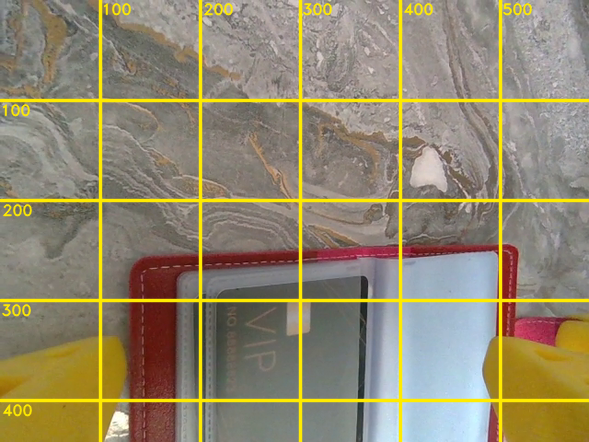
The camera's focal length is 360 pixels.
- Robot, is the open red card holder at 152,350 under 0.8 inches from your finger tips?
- no
